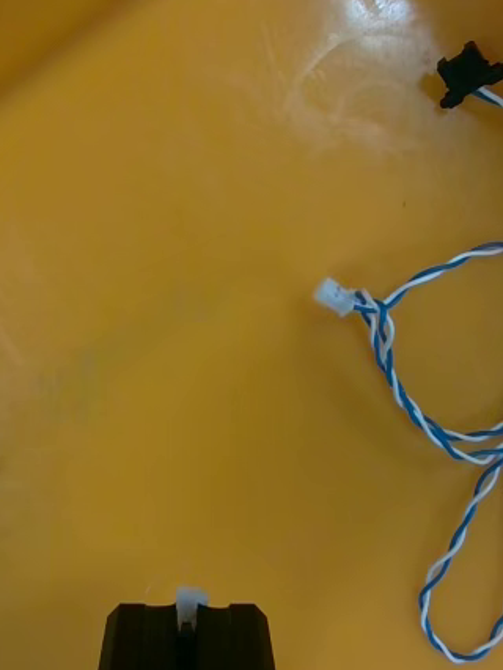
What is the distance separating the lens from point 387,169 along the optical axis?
148mm

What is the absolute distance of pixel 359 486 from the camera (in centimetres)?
15.9

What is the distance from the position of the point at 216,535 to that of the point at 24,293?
0.08 metres

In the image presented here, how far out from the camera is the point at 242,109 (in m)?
0.14

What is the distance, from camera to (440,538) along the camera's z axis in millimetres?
164

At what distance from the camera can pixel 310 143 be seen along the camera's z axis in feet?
0.48

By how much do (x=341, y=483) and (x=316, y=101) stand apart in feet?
0.30

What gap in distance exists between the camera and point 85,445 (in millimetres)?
151

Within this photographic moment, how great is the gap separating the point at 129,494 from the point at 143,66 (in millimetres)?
103

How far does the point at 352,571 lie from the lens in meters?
0.16

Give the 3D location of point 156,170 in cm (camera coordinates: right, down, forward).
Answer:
(-2.2, -3.8, 14.3)

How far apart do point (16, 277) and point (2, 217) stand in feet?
0.05

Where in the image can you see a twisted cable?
(190, 598)

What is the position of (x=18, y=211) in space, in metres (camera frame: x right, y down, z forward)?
(-0.055, -0.029, 0.141)

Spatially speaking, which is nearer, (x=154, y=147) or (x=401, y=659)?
(x=154, y=147)

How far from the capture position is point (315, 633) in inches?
6.48
